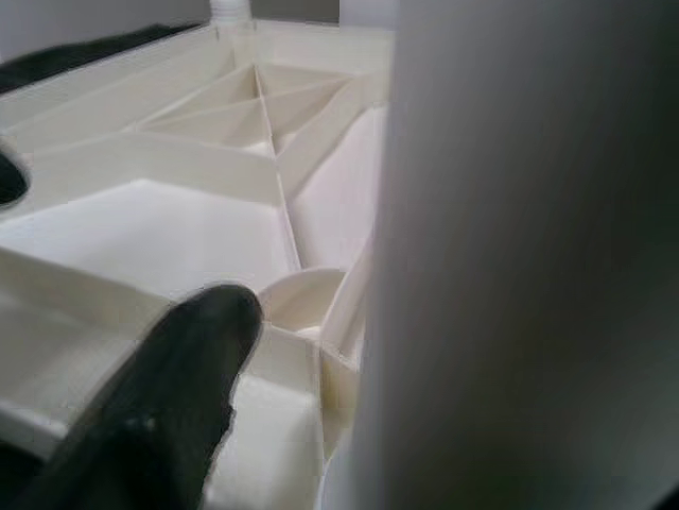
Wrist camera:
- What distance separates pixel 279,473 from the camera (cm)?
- 11.7 cm.
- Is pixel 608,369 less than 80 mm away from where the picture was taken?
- Yep.
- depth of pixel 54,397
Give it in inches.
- 5.2 in.
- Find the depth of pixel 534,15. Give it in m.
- 0.042 m.
